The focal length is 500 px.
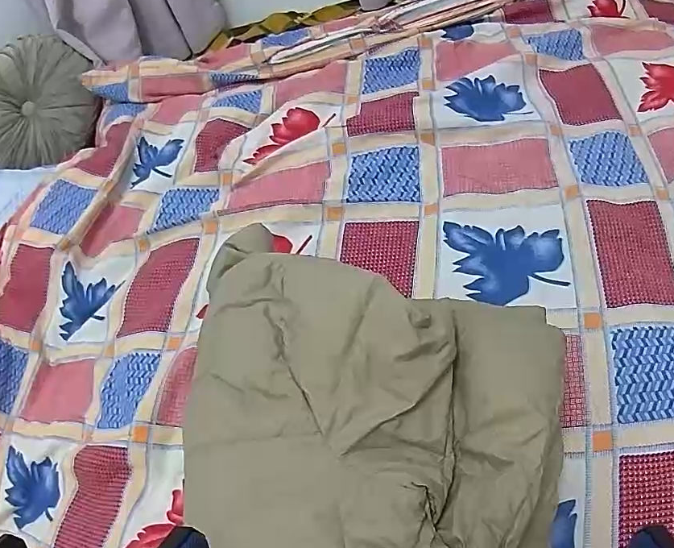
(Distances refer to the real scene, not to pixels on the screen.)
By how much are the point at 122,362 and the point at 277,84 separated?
541 millimetres

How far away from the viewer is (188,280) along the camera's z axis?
2.067ft

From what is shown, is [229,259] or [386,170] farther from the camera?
[386,170]

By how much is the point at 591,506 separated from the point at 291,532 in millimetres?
242

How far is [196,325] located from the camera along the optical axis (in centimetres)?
59.1

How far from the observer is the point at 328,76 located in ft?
2.660

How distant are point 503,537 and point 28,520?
594mm

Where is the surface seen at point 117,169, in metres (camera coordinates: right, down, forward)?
(-0.382, -0.197, 0.794)

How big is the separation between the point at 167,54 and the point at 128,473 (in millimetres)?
1038

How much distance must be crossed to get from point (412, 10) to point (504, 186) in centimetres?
45.7

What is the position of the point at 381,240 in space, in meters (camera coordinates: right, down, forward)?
(0.052, -0.041, 0.596)

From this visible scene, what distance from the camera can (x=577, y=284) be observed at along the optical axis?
18.51 inches

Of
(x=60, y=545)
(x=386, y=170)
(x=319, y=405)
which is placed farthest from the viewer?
(x=386, y=170)

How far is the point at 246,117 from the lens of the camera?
797 millimetres

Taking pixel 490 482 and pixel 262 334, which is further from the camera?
pixel 262 334

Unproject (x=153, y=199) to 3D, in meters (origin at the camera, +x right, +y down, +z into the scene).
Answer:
(-0.293, -0.129, 0.752)

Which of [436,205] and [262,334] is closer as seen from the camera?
[262,334]

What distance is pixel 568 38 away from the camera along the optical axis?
71.3cm

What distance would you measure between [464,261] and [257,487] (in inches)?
12.94

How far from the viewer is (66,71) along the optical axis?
3.123 ft

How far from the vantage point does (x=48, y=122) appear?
949 mm

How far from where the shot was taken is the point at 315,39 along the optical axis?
0.860 meters

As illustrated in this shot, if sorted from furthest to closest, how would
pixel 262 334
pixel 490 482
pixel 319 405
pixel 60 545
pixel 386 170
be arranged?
1. pixel 386 170
2. pixel 60 545
3. pixel 262 334
4. pixel 319 405
5. pixel 490 482
